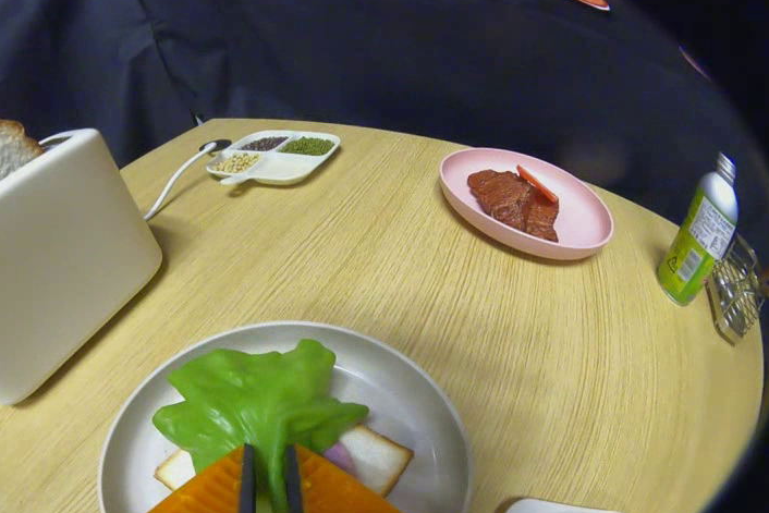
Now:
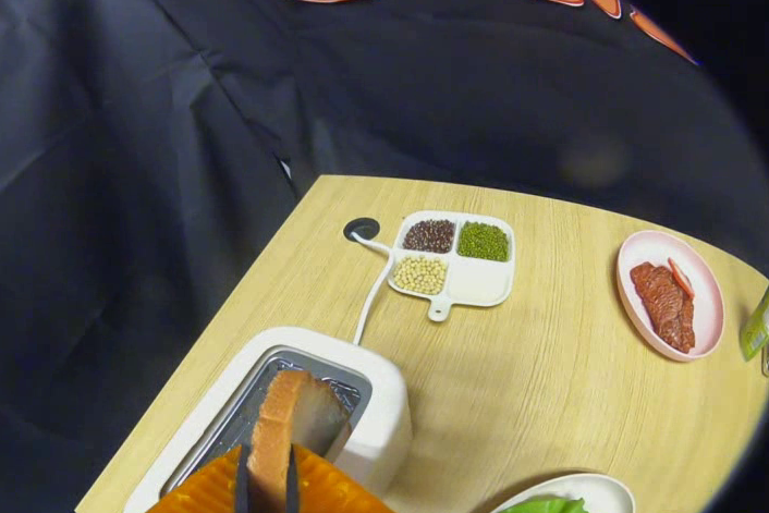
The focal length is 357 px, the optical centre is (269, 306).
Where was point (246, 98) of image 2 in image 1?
[179, 58]
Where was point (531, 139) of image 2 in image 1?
[404, 89]
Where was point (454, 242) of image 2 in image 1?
[280, 146]
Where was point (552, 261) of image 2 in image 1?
[377, 165]
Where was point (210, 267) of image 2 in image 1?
hidden
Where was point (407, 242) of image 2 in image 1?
[241, 146]
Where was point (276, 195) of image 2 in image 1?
hidden
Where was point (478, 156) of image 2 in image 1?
[358, 108]
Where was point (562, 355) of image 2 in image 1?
[352, 223]
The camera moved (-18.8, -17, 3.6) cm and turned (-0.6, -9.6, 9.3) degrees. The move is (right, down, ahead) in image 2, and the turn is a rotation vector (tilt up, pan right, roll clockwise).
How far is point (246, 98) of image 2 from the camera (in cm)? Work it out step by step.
Same point in image 1: (179, 58)
Lens distortion: too large to triangulate
Estimated depth ≈ 72.3 cm
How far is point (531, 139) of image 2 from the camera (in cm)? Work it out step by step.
Same point in image 1: (404, 89)
Lens distortion: too large to triangulate
Estimated depth ≈ 40.6 cm
